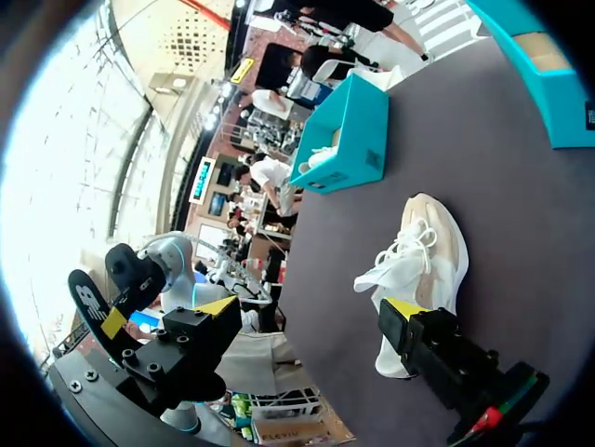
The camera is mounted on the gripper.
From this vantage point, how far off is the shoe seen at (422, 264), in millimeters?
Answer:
208 millimeters
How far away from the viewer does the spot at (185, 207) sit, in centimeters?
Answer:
599.0 centimeters
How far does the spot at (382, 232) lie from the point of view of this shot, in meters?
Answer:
0.424 meters
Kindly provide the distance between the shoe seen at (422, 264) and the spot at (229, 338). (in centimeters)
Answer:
21.7 centimeters
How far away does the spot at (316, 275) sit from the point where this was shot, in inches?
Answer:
26.4 inches
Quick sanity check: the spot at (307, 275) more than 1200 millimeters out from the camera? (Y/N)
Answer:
N
